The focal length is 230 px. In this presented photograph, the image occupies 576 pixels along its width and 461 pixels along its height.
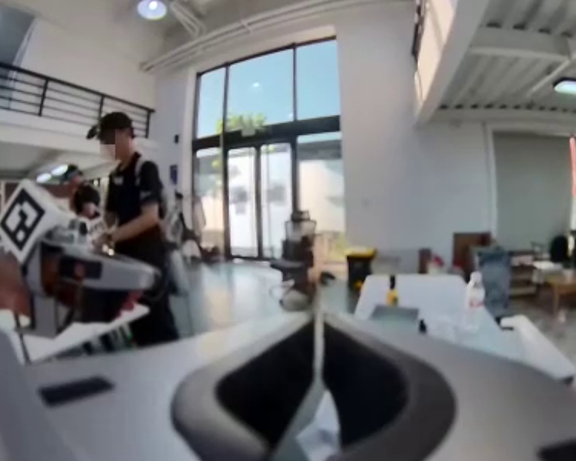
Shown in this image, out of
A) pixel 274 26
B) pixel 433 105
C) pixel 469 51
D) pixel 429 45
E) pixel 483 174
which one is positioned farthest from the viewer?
pixel 274 26

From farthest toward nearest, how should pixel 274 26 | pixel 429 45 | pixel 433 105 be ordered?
1. pixel 274 26
2. pixel 433 105
3. pixel 429 45

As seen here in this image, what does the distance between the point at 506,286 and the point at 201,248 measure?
5468mm

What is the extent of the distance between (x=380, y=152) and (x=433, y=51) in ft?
6.533

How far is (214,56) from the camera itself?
434.9 cm

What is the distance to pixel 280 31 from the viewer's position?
12.071 ft

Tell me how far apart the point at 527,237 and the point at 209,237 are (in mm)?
5978

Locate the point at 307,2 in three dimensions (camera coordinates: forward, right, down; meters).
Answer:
(2.935, 0.235, -4.014)

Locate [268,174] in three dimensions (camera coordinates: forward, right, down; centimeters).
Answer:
(447.5, -40.6, -110.3)

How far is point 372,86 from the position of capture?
3187 mm

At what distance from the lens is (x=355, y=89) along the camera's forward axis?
3.304 m

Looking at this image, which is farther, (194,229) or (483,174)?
(194,229)

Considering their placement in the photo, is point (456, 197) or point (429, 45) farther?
point (456, 197)

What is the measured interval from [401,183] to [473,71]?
186.9 cm

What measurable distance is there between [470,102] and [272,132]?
3513 millimetres

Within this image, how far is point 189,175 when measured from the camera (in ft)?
16.615

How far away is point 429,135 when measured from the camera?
9.693 ft

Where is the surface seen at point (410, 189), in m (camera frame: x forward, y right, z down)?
(3.175, 1.875, -0.598)

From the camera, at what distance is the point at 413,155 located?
3090mm

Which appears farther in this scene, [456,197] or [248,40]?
[248,40]

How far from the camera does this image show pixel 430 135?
9.660ft

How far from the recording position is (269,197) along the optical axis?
14.818 ft

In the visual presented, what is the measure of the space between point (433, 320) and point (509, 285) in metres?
2.703
